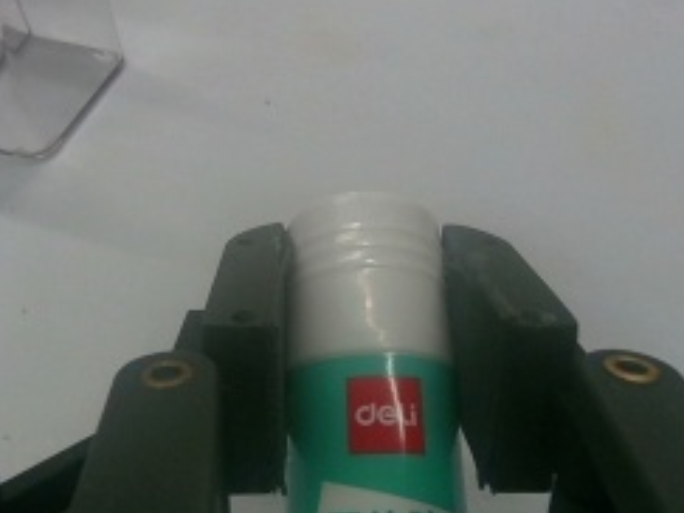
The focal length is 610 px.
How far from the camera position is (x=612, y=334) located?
0.168 meters

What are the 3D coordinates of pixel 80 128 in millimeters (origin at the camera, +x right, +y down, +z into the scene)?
(-89, -44, 207)

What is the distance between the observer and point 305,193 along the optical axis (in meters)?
0.193

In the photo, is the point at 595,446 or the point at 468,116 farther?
the point at 468,116

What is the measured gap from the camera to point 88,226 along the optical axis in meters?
0.182

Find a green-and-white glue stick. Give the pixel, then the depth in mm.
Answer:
(372, 424), 83 mm

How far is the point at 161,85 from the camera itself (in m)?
0.221

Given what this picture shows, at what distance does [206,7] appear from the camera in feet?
0.822

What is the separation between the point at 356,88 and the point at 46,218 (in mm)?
114

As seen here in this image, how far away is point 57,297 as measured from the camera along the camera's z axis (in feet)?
0.547

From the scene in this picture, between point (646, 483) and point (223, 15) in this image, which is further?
point (223, 15)

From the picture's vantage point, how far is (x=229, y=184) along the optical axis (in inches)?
7.65

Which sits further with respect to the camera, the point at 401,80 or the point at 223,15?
the point at 223,15

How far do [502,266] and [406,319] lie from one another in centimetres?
1.6

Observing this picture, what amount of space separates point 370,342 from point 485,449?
2.1 cm

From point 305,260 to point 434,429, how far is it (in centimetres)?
3.3

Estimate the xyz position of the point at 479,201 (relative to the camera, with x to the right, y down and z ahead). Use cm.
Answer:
(4.3, -1.7, 19.4)

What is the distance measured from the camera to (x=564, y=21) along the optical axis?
0.833ft
